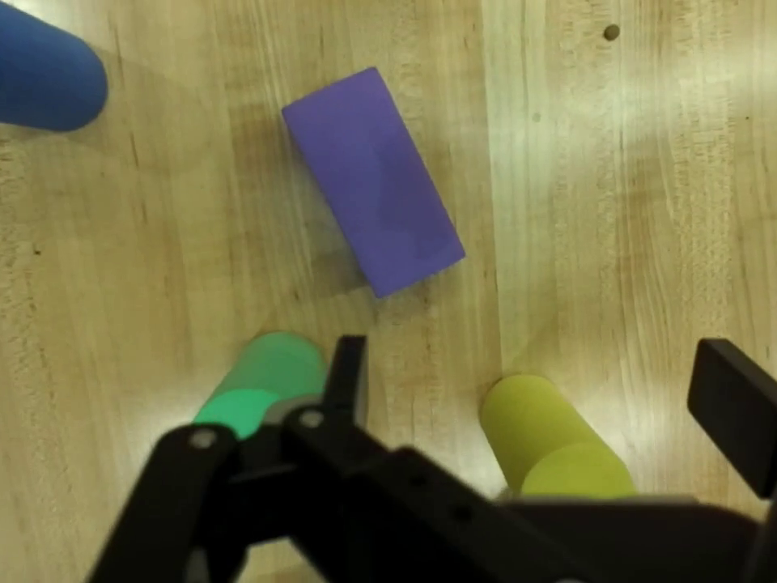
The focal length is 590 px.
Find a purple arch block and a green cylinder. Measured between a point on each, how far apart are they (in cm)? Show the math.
Purple arch block: at (373, 183), depth ≈ 21.3 cm
Green cylinder: at (276, 368), depth ≈ 20.8 cm
Gap in the image plane ≈ 7.4 cm
Depth gap = 21.3 - 20.8 = 0.5 cm
Straight-line distance = √(gap in the image plane² + depth gap²) = √(7.4² + 0.5²) = 7.4 cm
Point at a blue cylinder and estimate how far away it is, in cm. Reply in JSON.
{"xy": [33, 72], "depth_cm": 19.2}
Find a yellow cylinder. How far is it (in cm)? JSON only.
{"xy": [542, 433], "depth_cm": 20.8}
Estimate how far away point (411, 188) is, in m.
0.214
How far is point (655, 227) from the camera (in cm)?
26.2
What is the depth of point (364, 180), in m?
0.212
